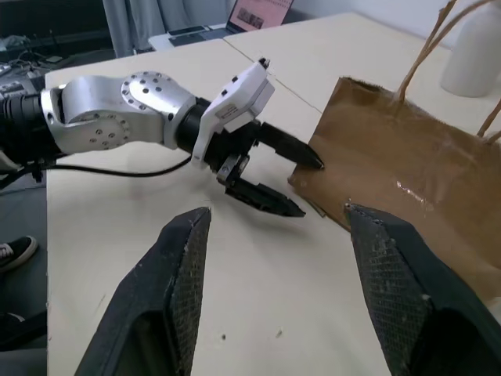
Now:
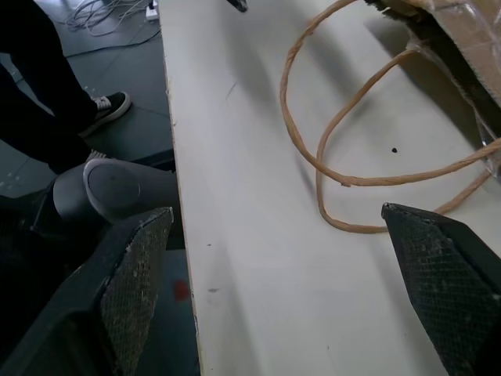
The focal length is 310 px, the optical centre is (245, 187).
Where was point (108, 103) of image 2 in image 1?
[9, 251]
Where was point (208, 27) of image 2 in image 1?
[93, 228]
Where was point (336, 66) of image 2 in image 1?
hidden
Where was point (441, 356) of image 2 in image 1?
on the gripper
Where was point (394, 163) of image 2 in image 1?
[231, 335]
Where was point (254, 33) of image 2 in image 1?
[130, 230]
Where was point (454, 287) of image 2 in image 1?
on the gripper
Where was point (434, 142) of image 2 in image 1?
[259, 312]
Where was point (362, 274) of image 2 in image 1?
out of view
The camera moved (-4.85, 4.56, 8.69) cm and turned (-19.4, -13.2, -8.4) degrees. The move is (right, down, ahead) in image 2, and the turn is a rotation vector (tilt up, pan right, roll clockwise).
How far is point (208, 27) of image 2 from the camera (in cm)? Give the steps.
In image 1: (93, 228)
Lens distortion: small
With the camera's turn undone = (93, 228) rotated by (19.4, 13.2, 8.4) degrees = (175, 106)
Parallax in y = 106 − 27 = 79 px
Pixels from centre = 106 − 187 = -81 px
Depth = (focal length × move down − pixels from centre × move ahead) / parallax = (310 × 4.56 − (-81) × 8.69) / 79 = (1413.6 − (-703.89)) / 79 = 2117.49 / 79 = 26.8 cm
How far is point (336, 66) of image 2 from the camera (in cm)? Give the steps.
In image 1: hidden, so can't triangulate
Depth by eye ≈ 22.1 cm
